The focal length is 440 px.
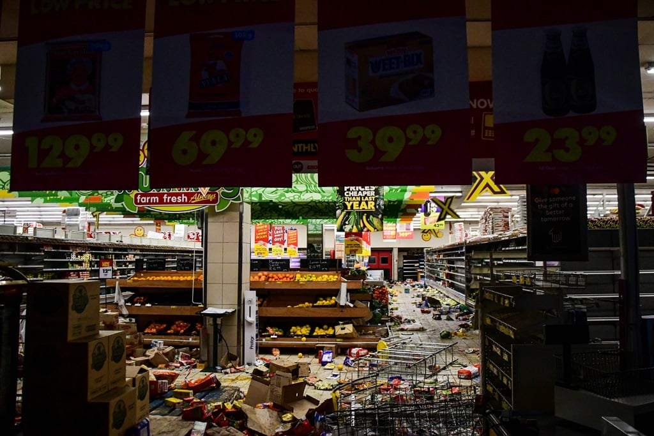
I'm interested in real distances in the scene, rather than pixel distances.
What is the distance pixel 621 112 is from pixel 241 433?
4.31 meters

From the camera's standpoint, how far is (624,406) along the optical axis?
2.14m

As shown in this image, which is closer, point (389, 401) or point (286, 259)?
point (389, 401)

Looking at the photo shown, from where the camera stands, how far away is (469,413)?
131 inches

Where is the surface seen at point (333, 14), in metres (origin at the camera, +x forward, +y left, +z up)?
(2.59, -0.04, 1.19)

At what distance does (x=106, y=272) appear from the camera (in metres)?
12.6

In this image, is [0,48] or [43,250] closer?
[0,48]

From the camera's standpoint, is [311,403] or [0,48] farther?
[311,403]

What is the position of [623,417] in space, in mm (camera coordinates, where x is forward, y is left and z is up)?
(2152, -1437, -968)

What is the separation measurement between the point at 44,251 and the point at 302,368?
9.50 meters

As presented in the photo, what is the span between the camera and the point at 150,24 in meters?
3.86

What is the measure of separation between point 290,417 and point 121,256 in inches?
608

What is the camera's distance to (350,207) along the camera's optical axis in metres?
10.6

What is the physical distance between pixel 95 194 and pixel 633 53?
1243 centimetres

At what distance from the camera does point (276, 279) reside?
10.3 metres

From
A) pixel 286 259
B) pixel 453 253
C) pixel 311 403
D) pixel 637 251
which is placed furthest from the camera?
pixel 453 253

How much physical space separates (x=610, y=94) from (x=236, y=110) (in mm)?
2103

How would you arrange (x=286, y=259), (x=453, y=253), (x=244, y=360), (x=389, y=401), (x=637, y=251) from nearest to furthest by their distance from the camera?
1. (x=637, y=251)
2. (x=389, y=401)
3. (x=244, y=360)
4. (x=286, y=259)
5. (x=453, y=253)

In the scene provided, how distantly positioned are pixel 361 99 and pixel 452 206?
15.6m

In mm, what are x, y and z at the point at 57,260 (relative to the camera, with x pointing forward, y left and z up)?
(13219, 8028, -1273)

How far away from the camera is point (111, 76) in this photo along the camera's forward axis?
2.74 metres

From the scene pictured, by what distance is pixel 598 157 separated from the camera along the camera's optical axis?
2393 mm

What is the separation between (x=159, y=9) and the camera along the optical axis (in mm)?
2717
